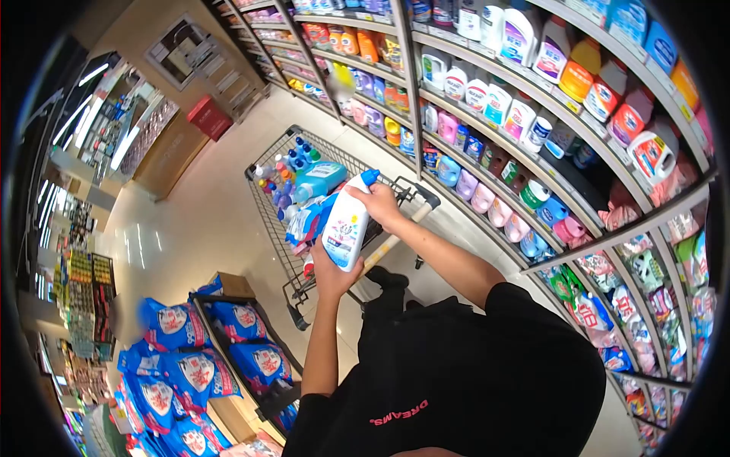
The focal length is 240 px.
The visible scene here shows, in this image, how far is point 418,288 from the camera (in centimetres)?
146.7

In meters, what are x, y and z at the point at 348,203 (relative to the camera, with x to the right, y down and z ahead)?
(-0.041, -0.065, 0.504)

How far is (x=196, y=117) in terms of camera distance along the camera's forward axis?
203.7cm

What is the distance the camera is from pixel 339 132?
2063mm

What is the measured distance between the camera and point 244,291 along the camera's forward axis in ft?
5.172

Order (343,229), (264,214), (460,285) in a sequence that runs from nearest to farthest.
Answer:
(460,285)
(343,229)
(264,214)

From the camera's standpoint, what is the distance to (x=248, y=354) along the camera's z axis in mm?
1171

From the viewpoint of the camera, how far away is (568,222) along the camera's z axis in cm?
75.8

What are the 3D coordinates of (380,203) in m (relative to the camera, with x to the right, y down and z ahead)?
(0.026, -0.062, 0.474)

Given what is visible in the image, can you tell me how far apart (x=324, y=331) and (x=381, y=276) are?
972 millimetres

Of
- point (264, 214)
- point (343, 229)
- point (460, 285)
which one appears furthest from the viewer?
point (264, 214)

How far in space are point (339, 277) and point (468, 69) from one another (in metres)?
0.855

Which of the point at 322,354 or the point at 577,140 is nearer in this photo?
the point at 322,354

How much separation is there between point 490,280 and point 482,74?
0.699m

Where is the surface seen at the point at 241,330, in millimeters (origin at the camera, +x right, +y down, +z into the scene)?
(-805, 617, 1258)

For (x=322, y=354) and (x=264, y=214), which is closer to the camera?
(x=322, y=354)

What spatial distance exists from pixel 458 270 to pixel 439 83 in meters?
0.819

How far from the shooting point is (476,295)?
38.8 centimetres

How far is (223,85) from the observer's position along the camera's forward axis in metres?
1.924

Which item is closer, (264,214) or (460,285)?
(460,285)

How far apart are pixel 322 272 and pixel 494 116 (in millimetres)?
809

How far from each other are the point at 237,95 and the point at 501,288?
3.080 m

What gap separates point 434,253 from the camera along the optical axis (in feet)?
1.399
